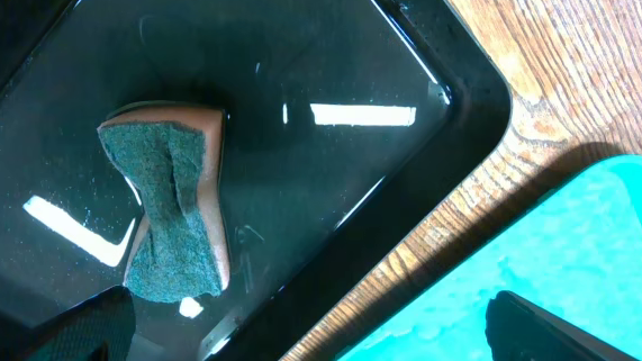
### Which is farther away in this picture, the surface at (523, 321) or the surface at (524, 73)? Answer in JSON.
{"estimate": "surface at (524, 73)"}

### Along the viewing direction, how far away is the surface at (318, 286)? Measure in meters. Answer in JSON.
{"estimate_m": 0.201}

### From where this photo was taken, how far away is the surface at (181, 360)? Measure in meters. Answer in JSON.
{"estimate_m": 0.226}

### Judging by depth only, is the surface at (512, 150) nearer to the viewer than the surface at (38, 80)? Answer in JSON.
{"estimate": false}

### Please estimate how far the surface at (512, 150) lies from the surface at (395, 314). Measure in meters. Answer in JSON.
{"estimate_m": 0.130}

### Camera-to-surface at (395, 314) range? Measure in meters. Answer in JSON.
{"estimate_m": 0.246}

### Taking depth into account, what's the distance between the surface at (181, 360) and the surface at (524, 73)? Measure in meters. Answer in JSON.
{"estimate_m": 0.270}

